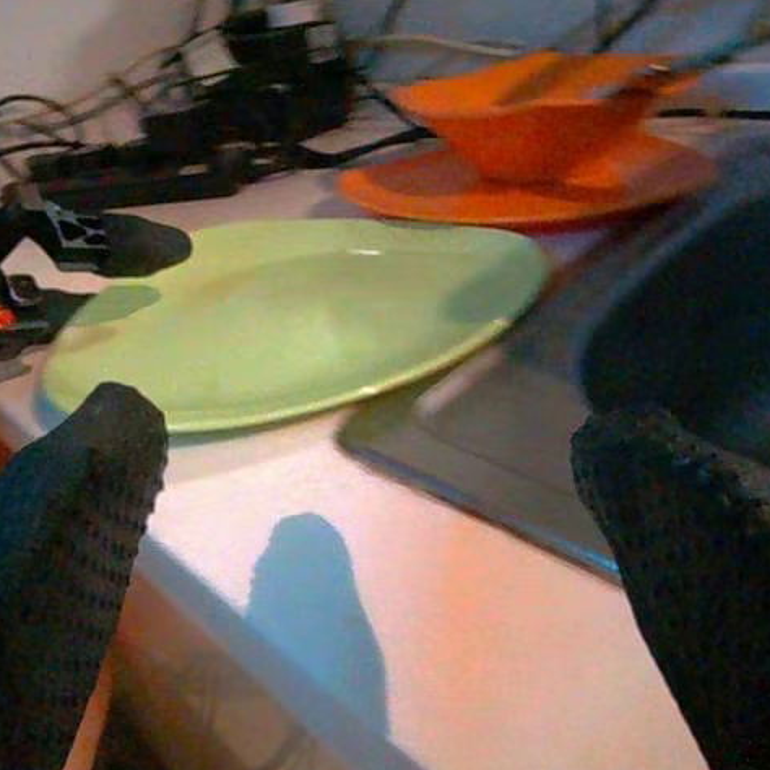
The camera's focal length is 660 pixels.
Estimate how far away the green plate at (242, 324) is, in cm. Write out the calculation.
Real size ≈ 22.4 cm
Endpoints: (51, 354), (542, 278)
Apparent size = √((542 − 51)² + (354 − 278)²) = 497 px
Distance from the camera = focal length × real size / apparent size = 660 × 22.4 / 497 = 29.7 cm
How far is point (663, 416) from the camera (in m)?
0.09
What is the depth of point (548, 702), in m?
0.14
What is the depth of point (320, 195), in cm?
50.7
